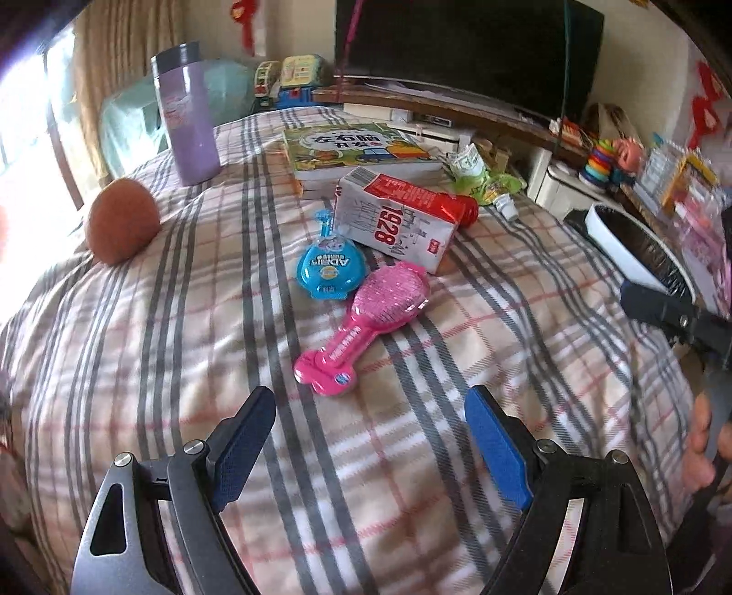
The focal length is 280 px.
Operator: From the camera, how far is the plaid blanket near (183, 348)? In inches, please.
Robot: around 5.6 inches
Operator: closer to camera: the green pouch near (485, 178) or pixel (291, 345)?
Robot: pixel (291, 345)
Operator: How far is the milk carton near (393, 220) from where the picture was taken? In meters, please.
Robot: around 0.177 meters
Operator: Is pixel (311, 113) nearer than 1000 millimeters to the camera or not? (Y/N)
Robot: Y
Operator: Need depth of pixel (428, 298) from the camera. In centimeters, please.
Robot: around 17.6 centimeters
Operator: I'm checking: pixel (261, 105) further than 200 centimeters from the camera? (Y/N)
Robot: N
